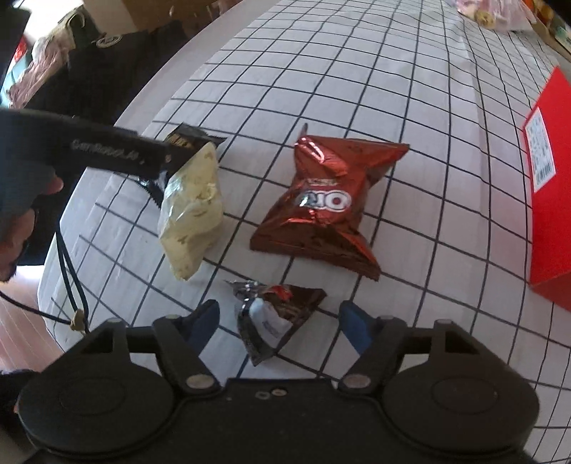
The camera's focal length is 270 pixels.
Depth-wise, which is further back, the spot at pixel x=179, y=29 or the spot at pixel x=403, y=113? spot at pixel x=179, y=29
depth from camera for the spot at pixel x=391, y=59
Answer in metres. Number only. 0.250
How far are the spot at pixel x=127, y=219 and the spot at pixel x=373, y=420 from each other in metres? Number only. 0.245
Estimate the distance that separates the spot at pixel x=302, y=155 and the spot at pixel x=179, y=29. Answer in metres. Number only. 0.685
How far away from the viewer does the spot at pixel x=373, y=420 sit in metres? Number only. 0.043
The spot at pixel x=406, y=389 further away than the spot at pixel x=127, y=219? no
